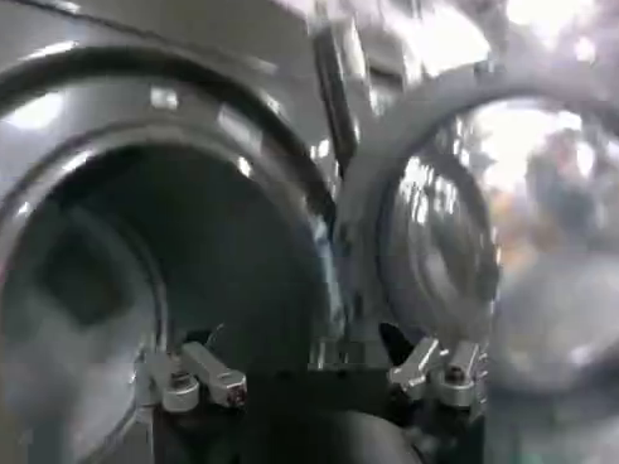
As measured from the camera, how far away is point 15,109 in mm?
343

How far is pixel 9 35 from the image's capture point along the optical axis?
339mm

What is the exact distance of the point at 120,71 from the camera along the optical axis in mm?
416

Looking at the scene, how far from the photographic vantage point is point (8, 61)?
33.4 centimetres

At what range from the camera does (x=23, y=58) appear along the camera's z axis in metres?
0.34

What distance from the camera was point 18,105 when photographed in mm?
345
